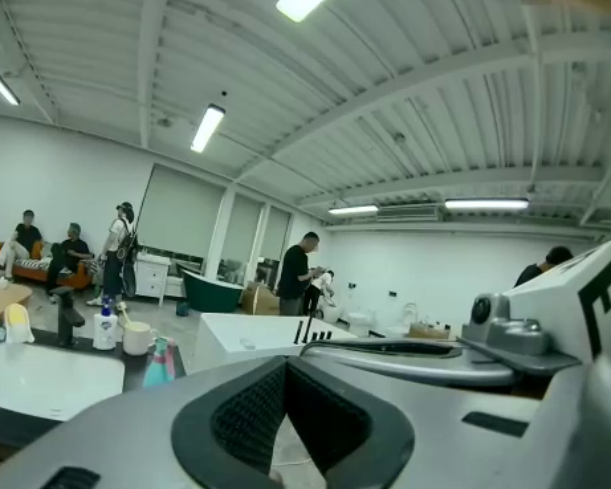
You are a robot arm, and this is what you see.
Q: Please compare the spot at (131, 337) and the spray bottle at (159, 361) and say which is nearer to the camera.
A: Should be the spray bottle at (159, 361).
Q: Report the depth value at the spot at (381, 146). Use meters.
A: Estimated at 2.435 m.
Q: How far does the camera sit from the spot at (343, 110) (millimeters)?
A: Roughly 1868 mm from the viewpoint.
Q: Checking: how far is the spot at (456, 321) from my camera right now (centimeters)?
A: Depth: 316.1 cm.
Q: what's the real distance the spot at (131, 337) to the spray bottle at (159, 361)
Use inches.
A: I get 10.2 in.
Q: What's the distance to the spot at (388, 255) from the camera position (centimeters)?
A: Roughly 448.1 cm.
